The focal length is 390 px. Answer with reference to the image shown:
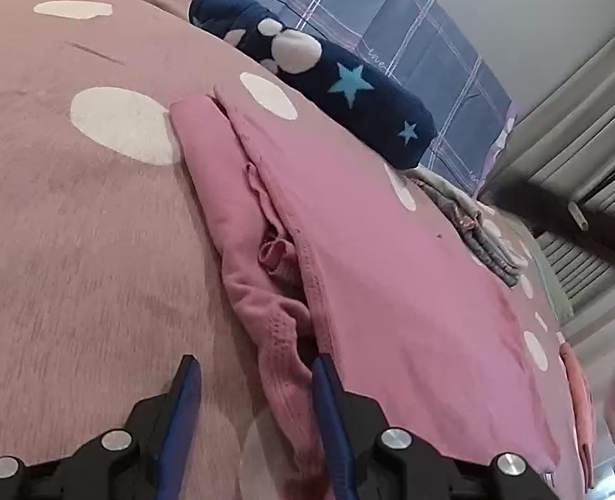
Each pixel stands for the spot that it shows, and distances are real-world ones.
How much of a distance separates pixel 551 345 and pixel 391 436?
2.381ft

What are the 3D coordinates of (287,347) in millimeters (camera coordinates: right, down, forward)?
(-6, 32, 126)

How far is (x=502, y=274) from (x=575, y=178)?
1.17m

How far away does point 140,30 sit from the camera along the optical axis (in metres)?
0.26

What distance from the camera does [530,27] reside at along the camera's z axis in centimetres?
127.2

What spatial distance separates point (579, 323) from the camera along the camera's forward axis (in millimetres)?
1179

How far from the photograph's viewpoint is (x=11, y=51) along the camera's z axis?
0.15 meters

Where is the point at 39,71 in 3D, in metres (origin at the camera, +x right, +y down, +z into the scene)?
(-0.135, -0.097, 0.153)

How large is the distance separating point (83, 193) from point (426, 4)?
1298mm

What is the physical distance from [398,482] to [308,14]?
104.6 centimetres

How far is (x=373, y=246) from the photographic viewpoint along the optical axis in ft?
0.87

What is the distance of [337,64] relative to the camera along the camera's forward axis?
0.44m

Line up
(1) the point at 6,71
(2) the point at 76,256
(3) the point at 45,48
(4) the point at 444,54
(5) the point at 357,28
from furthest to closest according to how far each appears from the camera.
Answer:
1. (4) the point at 444,54
2. (5) the point at 357,28
3. (3) the point at 45,48
4. (1) the point at 6,71
5. (2) the point at 76,256

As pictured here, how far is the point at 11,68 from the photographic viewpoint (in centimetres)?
14.0

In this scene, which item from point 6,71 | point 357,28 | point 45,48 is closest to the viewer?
point 6,71

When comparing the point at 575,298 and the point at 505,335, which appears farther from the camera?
the point at 575,298

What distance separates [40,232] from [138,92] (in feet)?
0.42

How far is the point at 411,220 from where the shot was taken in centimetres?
39.6

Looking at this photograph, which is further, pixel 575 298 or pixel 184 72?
pixel 575 298

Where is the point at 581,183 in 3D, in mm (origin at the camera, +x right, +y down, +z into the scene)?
(1171, -287, 1344)

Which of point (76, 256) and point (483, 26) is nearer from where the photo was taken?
point (76, 256)

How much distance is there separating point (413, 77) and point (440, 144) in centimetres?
25.3

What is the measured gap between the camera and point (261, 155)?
19.7 cm
